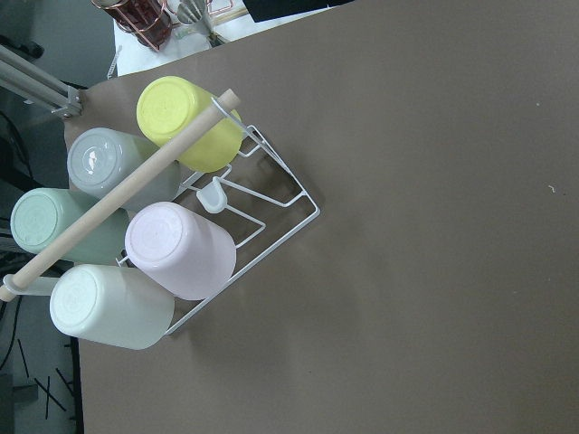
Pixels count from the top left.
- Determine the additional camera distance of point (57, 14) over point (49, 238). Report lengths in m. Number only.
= 1.394
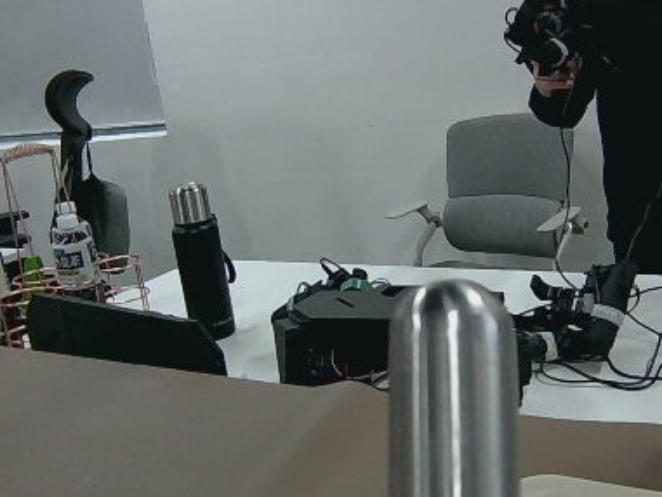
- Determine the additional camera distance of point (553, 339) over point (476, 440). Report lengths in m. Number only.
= 0.888
